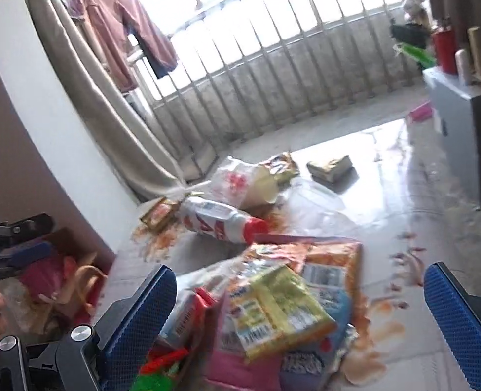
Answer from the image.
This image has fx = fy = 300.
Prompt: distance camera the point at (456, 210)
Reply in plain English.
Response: 31.8 inches, roughly.

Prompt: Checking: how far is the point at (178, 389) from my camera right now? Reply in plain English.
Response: I'd say 12.3 inches.

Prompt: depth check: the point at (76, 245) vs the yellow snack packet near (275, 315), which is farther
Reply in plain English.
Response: My answer is the point at (76, 245).

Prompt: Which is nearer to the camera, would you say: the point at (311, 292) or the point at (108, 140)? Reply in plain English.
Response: The point at (311, 292), I think.

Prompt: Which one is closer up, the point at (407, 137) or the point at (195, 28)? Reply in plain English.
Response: The closer one is the point at (407, 137).

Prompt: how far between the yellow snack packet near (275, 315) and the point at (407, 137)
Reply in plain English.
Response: I'd say 15.8 inches.

